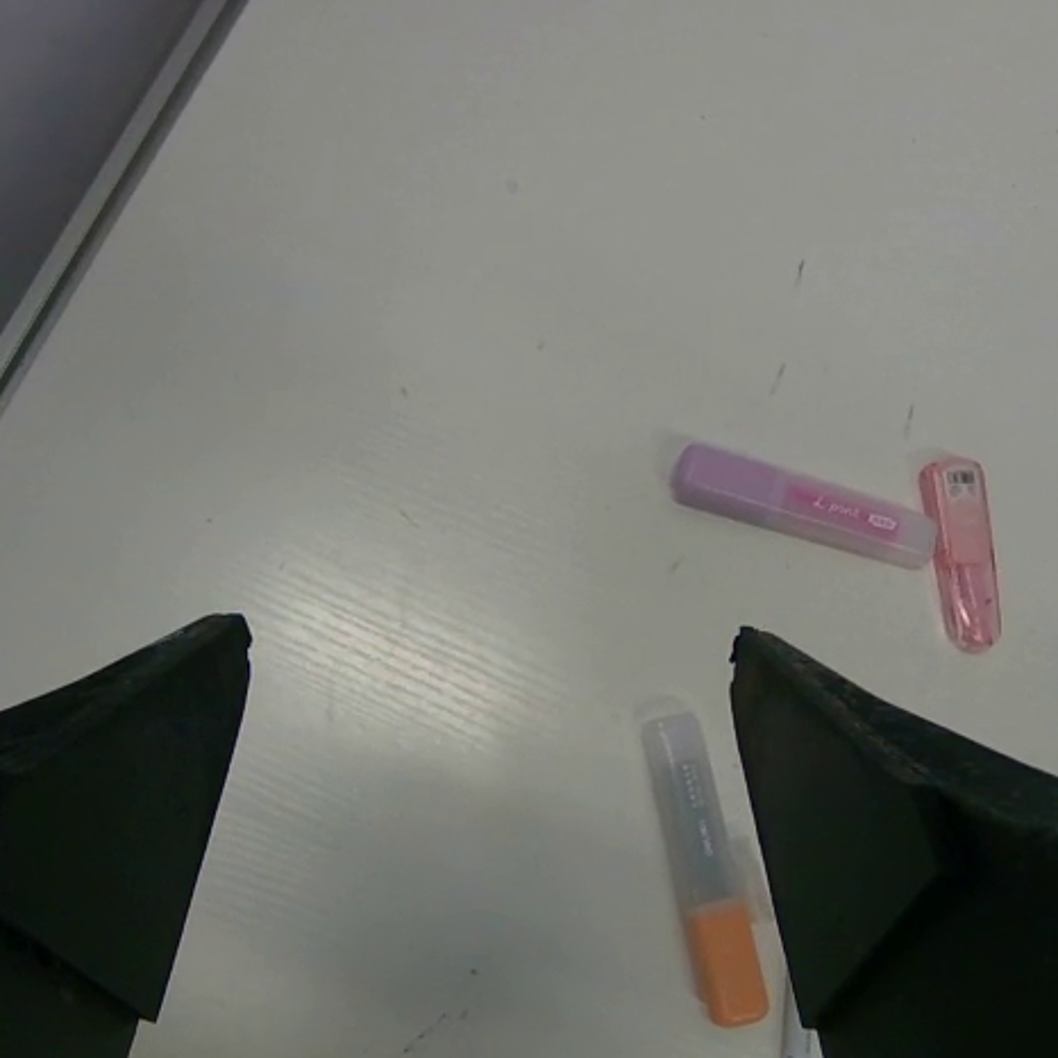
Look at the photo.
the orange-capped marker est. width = 0.023 meters
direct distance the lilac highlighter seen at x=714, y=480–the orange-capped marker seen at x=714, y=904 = 0.170 meters
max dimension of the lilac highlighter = 0.120 meters
